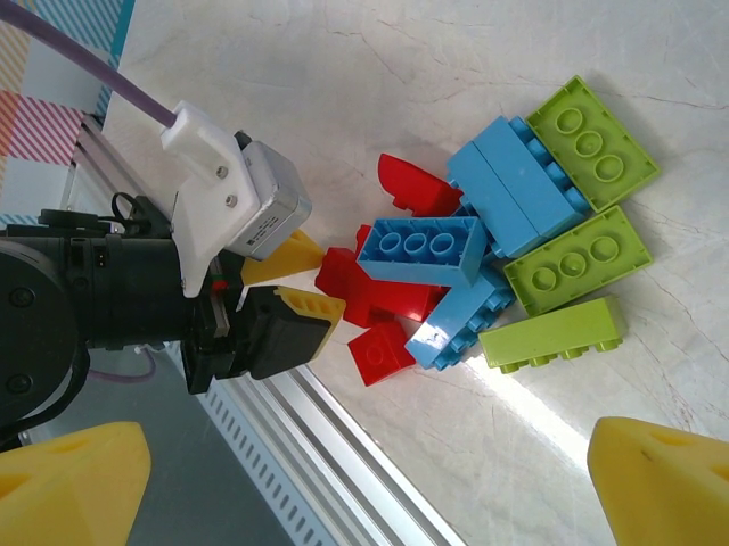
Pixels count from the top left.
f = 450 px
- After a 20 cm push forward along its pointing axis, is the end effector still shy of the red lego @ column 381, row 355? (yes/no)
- No.
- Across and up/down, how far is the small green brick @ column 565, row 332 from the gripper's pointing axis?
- Right 9.4 cm, down 4.4 cm.
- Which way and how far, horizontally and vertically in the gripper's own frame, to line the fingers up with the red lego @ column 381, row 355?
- Right 1.2 cm, down 10.1 cm.
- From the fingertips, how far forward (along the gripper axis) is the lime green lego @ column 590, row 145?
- Approx. 16.0 cm.
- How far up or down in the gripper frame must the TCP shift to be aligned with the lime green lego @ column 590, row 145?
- Up 3.3 cm.
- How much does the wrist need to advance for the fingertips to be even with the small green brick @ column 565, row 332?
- Approx. 10.7 cm.
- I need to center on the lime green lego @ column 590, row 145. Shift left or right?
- Right.
